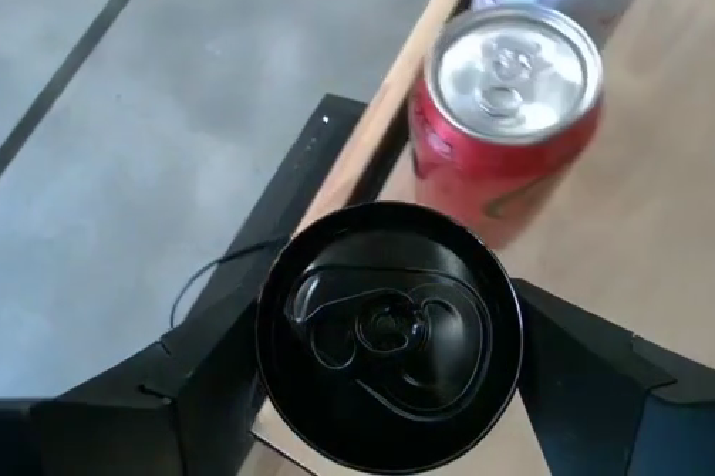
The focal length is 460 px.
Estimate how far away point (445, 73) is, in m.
0.15
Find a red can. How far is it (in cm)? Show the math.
Position in the image: (505, 97)
Endpoints: (424, 66), (574, 160)
Span in the image = √((574 − 424)² + (160 − 66)²) = 177 px
Actual span ≈ 5.8 cm
Distance from the camera = focal length × actual span ÷ span in the image = 460 × 5.8 ÷ 177 = 15.1 cm
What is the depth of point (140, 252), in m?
1.27
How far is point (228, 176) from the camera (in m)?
1.31
